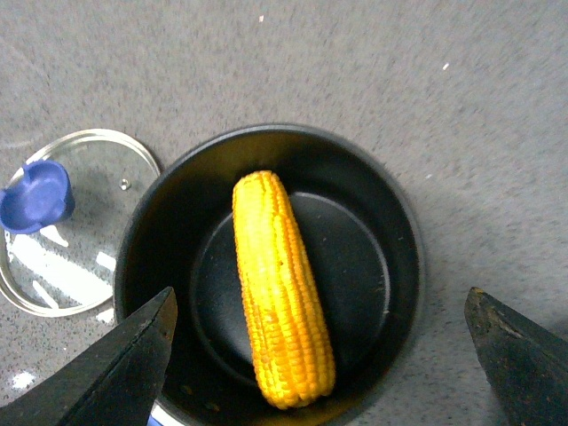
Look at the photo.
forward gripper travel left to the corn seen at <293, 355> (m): 0.064
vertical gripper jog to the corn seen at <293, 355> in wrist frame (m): down: 0.105
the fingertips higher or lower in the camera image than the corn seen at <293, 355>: higher
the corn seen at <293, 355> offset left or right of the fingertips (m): left: 0.003
